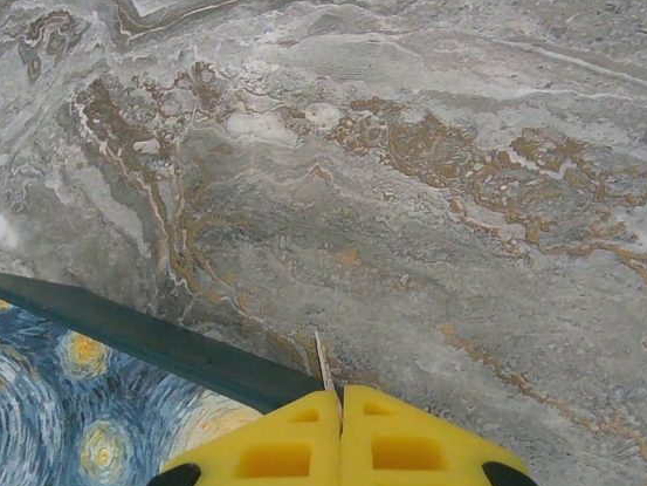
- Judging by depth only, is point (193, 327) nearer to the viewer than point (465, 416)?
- nope
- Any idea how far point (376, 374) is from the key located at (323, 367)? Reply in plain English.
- The real-world distance between point (376, 374) and the key located at (323, 367) is approximately 1.9cm.
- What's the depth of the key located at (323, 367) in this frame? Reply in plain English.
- The key located at (323, 367) appears at a camera distance of 16.7cm.
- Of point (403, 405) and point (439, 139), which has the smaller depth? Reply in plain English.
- Comparing point (403, 405) with point (439, 139), the nearer to the camera is point (403, 405).
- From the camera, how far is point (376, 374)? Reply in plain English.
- Along the camera's viewing axis, point (376, 374) is 16.7cm out.
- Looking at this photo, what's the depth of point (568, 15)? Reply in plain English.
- The estimated depth of point (568, 15) from the camera is 17.6cm.
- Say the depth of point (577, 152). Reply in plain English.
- From the lens, point (577, 152) is about 16.2cm away.
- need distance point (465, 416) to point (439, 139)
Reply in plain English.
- A straight line from point (465, 416) to point (439, 139) would be 10.4cm long.
